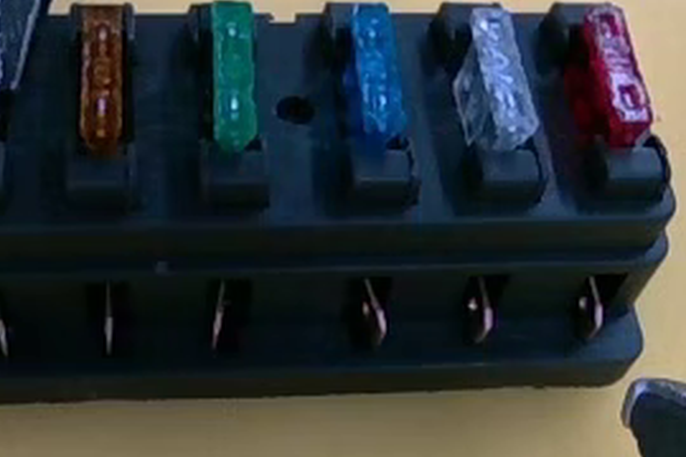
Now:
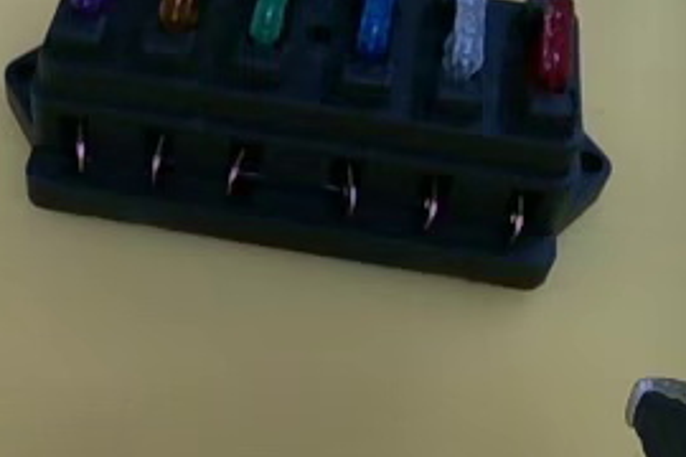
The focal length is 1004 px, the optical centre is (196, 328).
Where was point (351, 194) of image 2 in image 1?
[379, 319]
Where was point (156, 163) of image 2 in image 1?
[108, 327]
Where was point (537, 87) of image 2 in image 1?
[609, 144]
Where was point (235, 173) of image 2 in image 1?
[219, 323]
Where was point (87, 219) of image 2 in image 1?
[24, 401]
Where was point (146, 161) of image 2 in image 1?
[94, 326]
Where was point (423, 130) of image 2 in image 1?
[468, 228]
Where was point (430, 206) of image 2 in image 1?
[481, 314]
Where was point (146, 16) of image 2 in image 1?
[59, 131]
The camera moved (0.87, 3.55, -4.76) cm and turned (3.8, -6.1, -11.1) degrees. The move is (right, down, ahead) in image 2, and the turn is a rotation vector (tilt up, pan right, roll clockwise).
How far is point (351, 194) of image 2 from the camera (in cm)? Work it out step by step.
In image 1: (379, 319)
Lens distortion: small
With the camera's turn undone = (379, 319) rotated by (-3.8, 6.1, 11.1) degrees = (484, 433)
Parallax in y = 433 - 194 = 239 px
Pixels from centre = 433 - 328 = 105 px
Depth = (focal length * move down - pixels from centre * move ahead) / parallax = (1004 * 3.55 - 105 * (-4.76)) / 239 = (3564.2 - (-499.8)) / 239 = 4064 / 239 = 17.0 cm
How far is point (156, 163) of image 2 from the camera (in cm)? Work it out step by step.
In image 1: (108, 327)
Lens distortion: small
With the camera's turn undone = (108, 327) rotated by (-3.8, 6.1, 11.1) degrees = (210, 387)
Parallax in y = 387 - 163 = 224 px
Pixels from centre = 387 - 328 = 59 px
Depth = (focal length * move down - pixels from centre * move ahead) / parallax = (1004 * 3.55 - 59 * (-4.76)) / 224 = (3564.2 - (-280.84)) / 224 = 3845.04 / 224 = 17.2 cm
